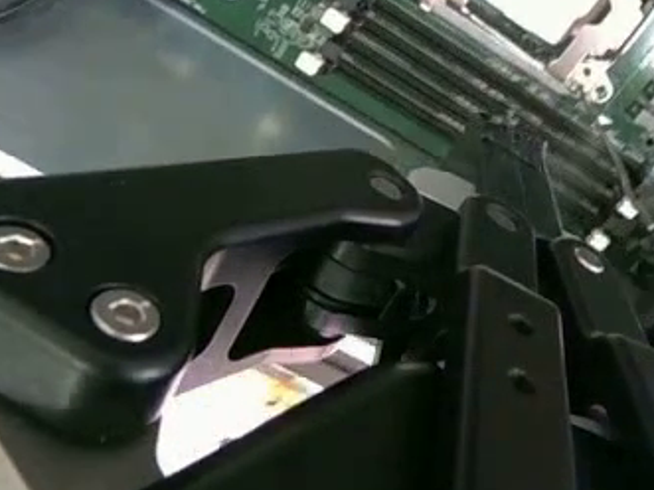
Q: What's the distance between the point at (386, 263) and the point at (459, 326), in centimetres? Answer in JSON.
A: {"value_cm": 2.2}
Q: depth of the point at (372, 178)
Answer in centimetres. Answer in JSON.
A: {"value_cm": 11.5}
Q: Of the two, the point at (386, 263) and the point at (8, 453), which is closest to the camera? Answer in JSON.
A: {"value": "point at (8, 453)"}
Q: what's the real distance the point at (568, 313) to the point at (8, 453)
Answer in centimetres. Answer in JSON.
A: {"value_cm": 7.3}
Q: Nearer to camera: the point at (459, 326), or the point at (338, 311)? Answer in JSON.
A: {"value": "point at (459, 326)"}
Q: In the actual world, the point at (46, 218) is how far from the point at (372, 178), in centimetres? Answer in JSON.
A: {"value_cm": 4.7}
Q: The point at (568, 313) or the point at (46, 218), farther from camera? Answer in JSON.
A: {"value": "point at (568, 313)"}
